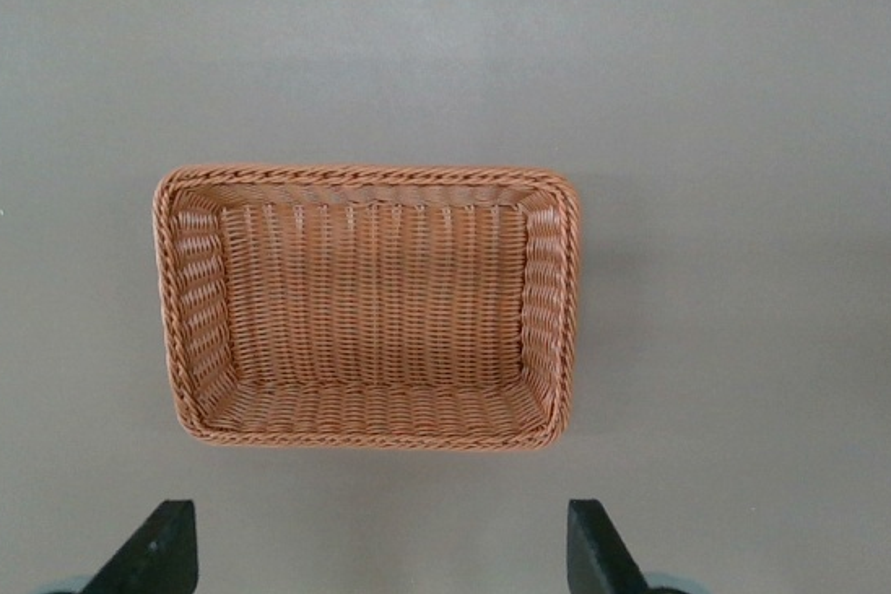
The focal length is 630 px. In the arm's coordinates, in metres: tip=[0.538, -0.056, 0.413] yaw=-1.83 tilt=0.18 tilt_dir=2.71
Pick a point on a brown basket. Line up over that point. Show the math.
Brown basket: pixel (350, 305)
Spot straight below the gripper: (425, 223)
Offset right in the picture ≈ -0.069 m
Offset up in the picture ≈ -0.074 m
Picture right, in the arm's axes = (cos(yaw), sin(yaw)) = (cos(-1.83), sin(-1.83)) = (-0.256, -0.967)
Picture up, in the arm's axes = (-sin(yaw), cos(yaw)) = (0.967, -0.256)
Move = offset right × picture right + offset up × picture up = -0.069 × (-0.256, -0.967) + (-0.074) × (0.967, -0.256) = (-0.054, 0.086) m
Goal = tip + move = (0.538, -0.056) + (-0.054, 0.086) = (0.484, 0.030) m
Length of the move = √((-0.054)² + 0.086²) = 0.102 m
Lined up before the move (within 0.02 m)? 0.102 ≥ 0.02, so no
